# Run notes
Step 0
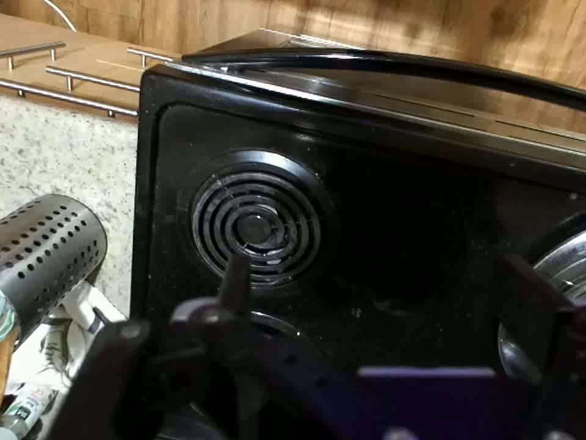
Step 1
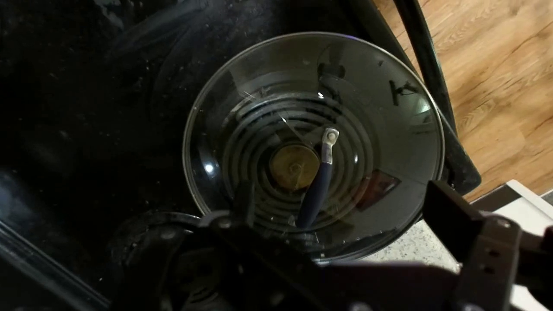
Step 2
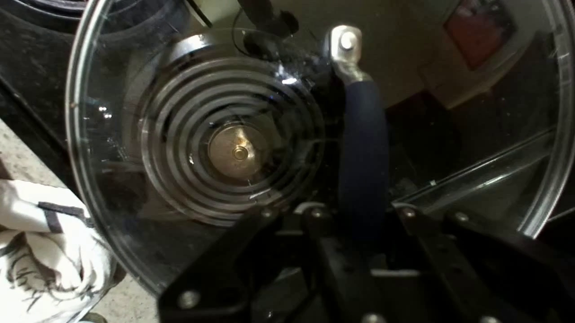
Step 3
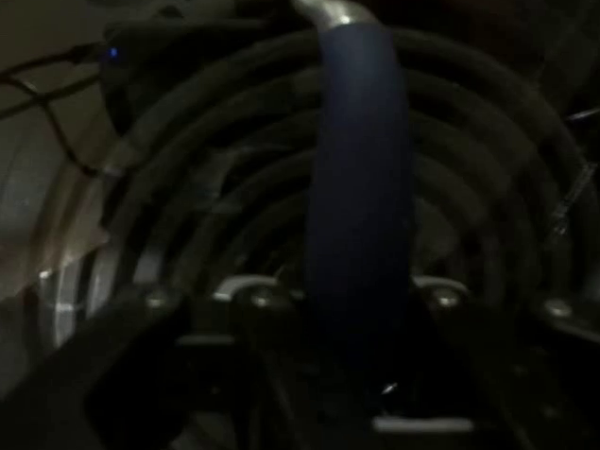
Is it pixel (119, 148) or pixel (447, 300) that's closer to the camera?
Between pixel (119, 148) and pixel (447, 300), the one that comes first in depth is pixel (447, 300).

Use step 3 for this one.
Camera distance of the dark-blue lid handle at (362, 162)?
Relative to the camera, the dark-blue lid handle at (362, 162) sits at a depth of 11.9 centimetres.

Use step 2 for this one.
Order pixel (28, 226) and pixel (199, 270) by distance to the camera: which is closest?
Of pixel (28, 226) and pixel (199, 270), the one in front from the camera's view is pixel (199, 270).

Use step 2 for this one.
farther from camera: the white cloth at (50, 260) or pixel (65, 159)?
Looking at the white cloth at (50, 260) and pixel (65, 159), the one further back is the white cloth at (50, 260).

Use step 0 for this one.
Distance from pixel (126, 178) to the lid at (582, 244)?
In the real scene, the lid at (582, 244) and pixel (126, 178) are separated by 52.0 centimetres, point to point.

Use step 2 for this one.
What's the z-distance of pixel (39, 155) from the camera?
From the lens, pixel (39, 155) is about 29.8 centimetres away.

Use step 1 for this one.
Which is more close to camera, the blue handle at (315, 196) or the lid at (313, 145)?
Weighing the blue handle at (315, 196) against the lid at (313, 145) for camera distance, the nearer is the blue handle.

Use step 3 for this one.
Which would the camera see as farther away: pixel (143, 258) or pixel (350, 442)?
For pixel (143, 258) versus pixel (350, 442), the deeper object is pixel (143, 258).

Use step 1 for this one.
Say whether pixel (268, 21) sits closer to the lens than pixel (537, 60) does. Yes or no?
yes

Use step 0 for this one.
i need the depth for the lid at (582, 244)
The lid at (582, 244) is at a depth of 47.5 centimetres.

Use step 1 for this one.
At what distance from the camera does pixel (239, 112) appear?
The picture puts pixel (239, 112) at a depth of 36.4 centimetres.

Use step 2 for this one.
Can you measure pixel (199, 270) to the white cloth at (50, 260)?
A string stretched from pixel (199, 270) to the white cloth at (50, 260) would measure 37.6 centimetres.

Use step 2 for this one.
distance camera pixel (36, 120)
The picture puts pixel (36, 120) at a depth of 29.0 centimetres.

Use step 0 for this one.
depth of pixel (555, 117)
The camera's distance to pixel (555, 117) comes out to 53.4 centimetres.

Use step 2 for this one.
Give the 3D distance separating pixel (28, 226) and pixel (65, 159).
As the crow flies, pixel (28, 226) to pixel (65, 159) is 12.1 centimetres.

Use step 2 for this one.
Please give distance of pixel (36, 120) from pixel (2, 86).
The straight-line distance between pixel (36, 120) and pixel (2, 86) is 3.4 centimetres.

